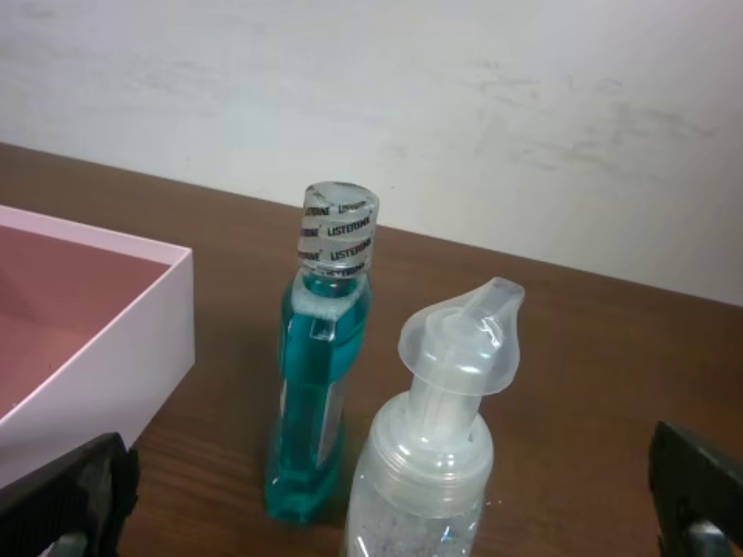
How much further along its pointing direction must the tool tip go to reach the level of the teal mouthwash bottle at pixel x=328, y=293? Reply in plain English. Roughly 11.6 cm.
Which side would I find the teal mouthwash bottle on relative to my fingers, left or right? Reply in plain English. Left for the teal mouthwash bottle.
